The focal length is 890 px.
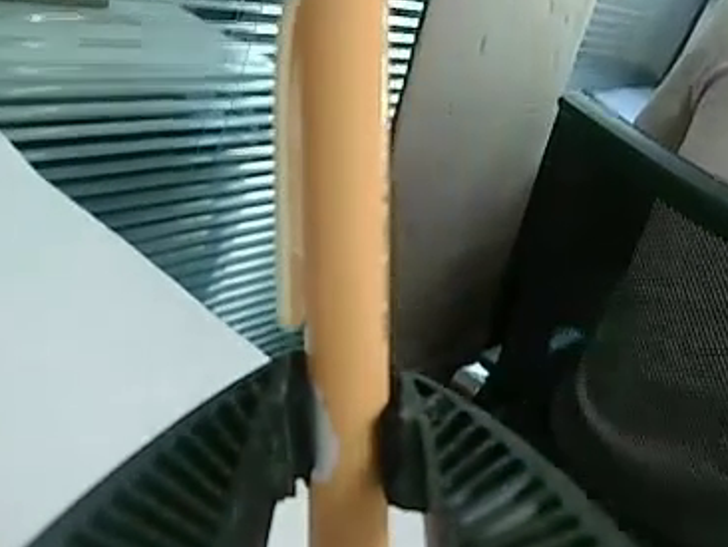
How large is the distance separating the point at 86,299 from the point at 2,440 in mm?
119

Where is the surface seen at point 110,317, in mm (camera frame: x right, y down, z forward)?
(-142, 24, 506)

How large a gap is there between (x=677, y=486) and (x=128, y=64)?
2.018 ft

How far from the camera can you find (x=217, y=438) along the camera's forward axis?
114 mm

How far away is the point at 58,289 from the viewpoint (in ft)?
1.680

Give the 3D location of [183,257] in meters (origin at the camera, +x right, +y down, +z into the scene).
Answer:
(-0.205, -0.018, 1.026)

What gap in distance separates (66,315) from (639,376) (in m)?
0.481

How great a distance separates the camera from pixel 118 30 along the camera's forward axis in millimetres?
811

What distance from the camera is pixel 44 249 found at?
0.540m

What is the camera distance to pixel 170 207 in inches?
38.23

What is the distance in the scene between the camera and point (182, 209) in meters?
0.989

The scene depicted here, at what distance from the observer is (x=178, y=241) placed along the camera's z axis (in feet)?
3.307

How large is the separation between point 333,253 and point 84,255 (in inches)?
17.83

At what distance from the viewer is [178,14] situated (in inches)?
33.58

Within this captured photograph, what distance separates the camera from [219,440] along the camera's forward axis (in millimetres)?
113

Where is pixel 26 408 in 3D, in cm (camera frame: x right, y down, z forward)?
(-15.9, 6.4, 43.0)
